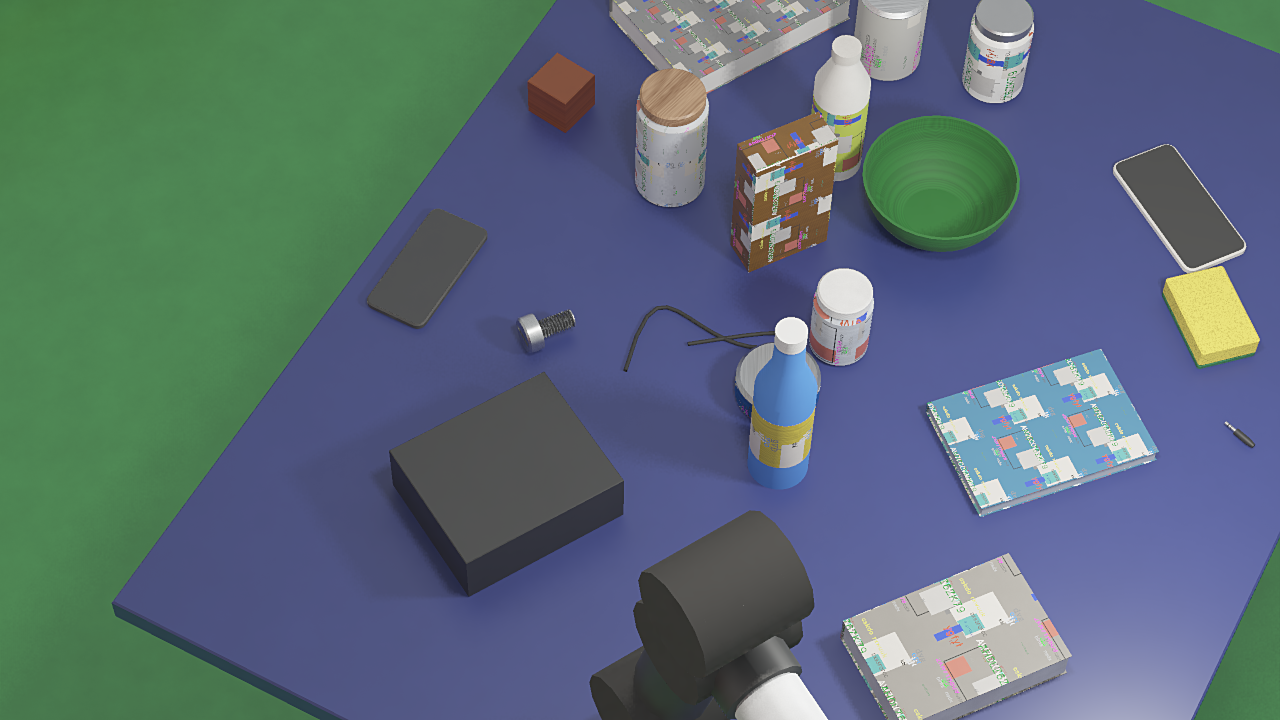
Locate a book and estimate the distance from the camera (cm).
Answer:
[1041, 432], 273.1 cm

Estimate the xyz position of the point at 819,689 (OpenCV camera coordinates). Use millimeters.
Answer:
(168, 309, 2586)

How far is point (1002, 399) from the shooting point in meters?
2.75

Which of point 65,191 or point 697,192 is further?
point 65,191

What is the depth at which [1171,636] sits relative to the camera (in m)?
2.62

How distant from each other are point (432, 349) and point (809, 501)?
41.6 cm

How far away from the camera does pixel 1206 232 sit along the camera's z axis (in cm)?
288.3

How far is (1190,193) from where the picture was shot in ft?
9.55

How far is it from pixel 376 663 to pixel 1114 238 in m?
0.90

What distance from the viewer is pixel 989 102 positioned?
9.774 feet

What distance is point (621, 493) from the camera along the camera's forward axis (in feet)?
8.71

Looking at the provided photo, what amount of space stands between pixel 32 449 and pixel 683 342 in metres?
1.16

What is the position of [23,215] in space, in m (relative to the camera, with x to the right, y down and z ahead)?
(-0.851, -0.199, 3.805)

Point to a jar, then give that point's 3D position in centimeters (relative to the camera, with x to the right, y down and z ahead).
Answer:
(841, 317), at (19.9, -4.2, 271.9)

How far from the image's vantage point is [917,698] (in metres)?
2.54

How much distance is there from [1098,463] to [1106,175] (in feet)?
1.23

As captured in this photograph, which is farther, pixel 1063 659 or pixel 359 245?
pixel 359 245

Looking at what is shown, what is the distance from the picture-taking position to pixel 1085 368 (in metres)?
2.77
